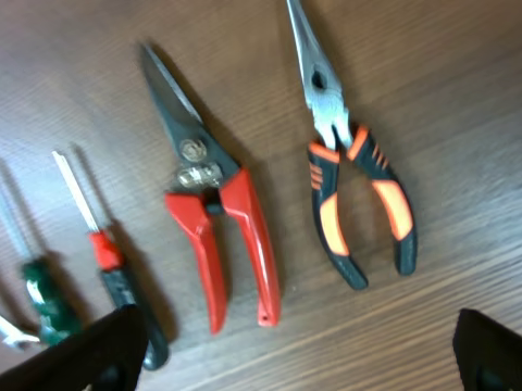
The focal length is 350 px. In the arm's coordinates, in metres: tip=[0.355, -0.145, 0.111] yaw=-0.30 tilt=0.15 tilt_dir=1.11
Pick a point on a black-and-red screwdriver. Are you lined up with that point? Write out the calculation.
Black-and-red screwdriver: at (122, 287)
Spot straight below the gripper: (295, 198)
Error right in the picture ≈ -0.105 m
Error up in the picture ≈ -0.052 m
Picture right, in the arm's axes = (cos(yaw), sin(yaw)) = (cos(-0.30), sin(-0.30)) = (0.955, -0.296)
Picture up, in the arm's axes = (-sin(yaw), cos(yaw)) = (0.296, 0.955)
Move = error right × picture right + error up × picture up = -0.105 × (0.955, -0.296) + (-0.052) × (0.296, 0.955) = (-0.116, -0.019) m
Target = tip + move = (0.355, -0.145) + (-0.116, -0.019) = (0.239, -0.164) m
Distance to move = √((-0.116)² + (-0.019)²) = 0.118 m
Lined up (within 0.02 m)? 0.118 ≥ 0.02, so no
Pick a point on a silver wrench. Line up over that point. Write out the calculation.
Silver wrench: at (17, 338)
Spot straight below the gripper: (295, 198)
Error right in the picture ≈ -0.187 m
Error up in the picture ≈ -0.097 m
Picture right, in the arm's axes = (cos(yaw), sin(yaw)) = (cos(-0.30), sin(-0.30)) = (0.955, -0.296)
Picture up, in the arm's axes = (-sin(yaw), cos(yaw)) = (0.296, 0.955)
Move = error right × picture right + error up × picture up = -0.187 × (0.955, -0.296) + (-0.097) × (0.296, 0.955) = (-0.207, -0.037) m
Target = tip + move = (0.355, -0.145) + (-0.207, -0.037) = (0.148, -0.182) m
Distance to move = √((-0.207)² + (-0.037)²) = 0.210 m
Lined up before moving (within 0.02 m)? 0.210 ≥ 0.02, so no
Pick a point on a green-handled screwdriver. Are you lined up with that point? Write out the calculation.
Green-handled screwdriver: at (59, 320)
Spot straight below the gripper: (295, 198)
Error right in the picture ≈ -0.150 m
Error up in the picture ≈ -0.079 m
Picture right, in the arm's axes = (cos(yaw), sin(yaw)) = (cos(-0.30), sin(-0.30)) = (0.955, -0.296)
Picture up, in the arm's axes = (-sin(yaw), cos(yaw)) = (0.296, 0.955)
Move = error right × picture right + error up × picture up = -0.150 × (0.955, -0.296) + (-0.079) × (0.296, 0.955) = (-0.167, -0.031) m
Target = tip + move = (0.355, -0.145) + (-0.167, -0.031) = (0.188, -0.176) m
Distance to move = √((-0.167)² + (-0.031)²) = 0.170 m
Lined up (within 0.02 m)? 0.170 ≥ 0.02, so no
